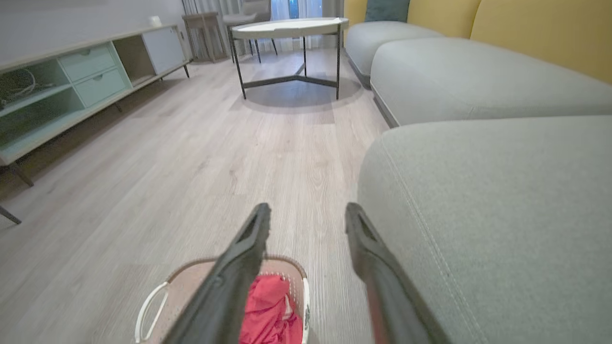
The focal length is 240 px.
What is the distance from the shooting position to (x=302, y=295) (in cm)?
46.2

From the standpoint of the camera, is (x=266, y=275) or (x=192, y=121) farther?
(x=192, y=121)

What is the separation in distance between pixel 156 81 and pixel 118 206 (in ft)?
7.198

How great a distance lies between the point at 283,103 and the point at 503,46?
51.52 inches

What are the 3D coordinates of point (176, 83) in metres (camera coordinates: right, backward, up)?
(-1.334, -2.443, 0.912)

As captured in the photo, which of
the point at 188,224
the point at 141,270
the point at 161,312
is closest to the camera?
the point at 161,312

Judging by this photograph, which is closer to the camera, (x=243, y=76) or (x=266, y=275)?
(x=266, y=275)

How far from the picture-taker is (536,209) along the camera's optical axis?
28.5cm

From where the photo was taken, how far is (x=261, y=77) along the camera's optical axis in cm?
237.0

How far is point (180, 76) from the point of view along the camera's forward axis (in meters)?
2.685

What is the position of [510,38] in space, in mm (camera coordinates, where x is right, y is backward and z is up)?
(1061, -1184, 683)

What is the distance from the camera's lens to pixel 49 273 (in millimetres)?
694

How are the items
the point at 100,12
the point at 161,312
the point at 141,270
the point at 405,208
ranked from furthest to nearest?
the point at 100,12, the point at 141,270, the point at 161,312, the point at 405,208

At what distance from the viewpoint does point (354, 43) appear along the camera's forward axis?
2.074 m

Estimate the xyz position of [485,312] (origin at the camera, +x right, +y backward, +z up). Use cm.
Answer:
(17.3, -22.3, -13.6)

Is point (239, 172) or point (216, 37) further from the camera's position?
point (216, 37)

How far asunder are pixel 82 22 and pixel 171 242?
89.75 inches

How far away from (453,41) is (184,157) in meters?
1.457

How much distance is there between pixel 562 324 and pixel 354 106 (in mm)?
1451

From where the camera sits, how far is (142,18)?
8.137 feet

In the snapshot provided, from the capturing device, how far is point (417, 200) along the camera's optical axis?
1.133 ft

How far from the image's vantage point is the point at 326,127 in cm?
132.2

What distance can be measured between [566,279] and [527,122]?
14.58 inches
